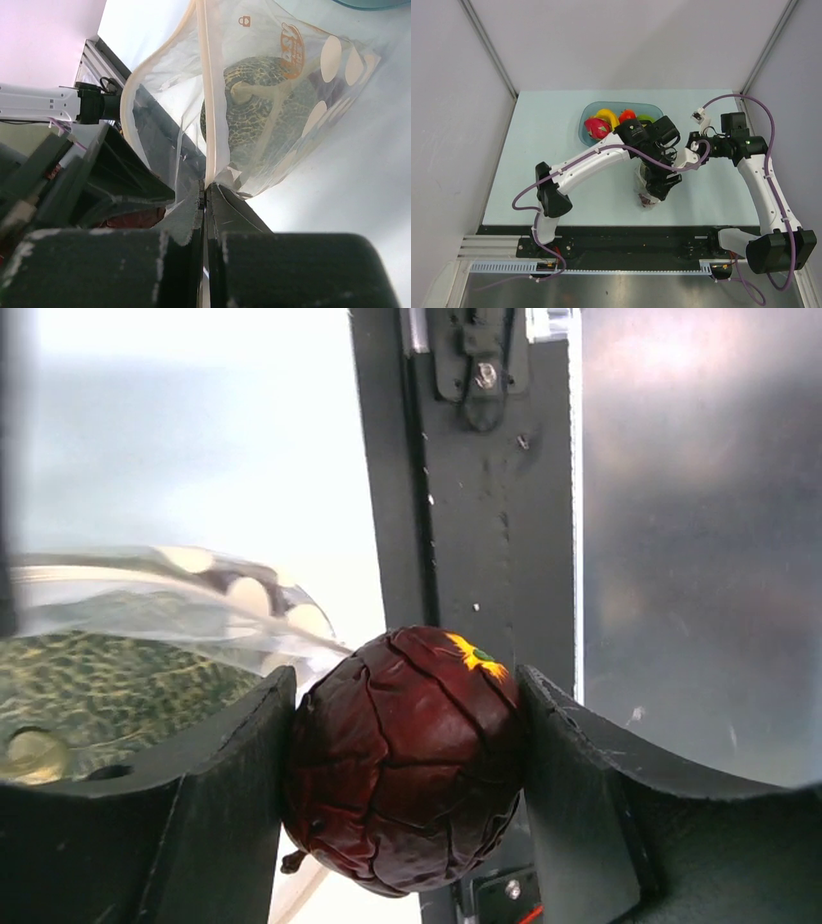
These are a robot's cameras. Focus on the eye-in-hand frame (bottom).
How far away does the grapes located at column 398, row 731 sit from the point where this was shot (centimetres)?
10.7
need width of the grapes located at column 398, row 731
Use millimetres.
58
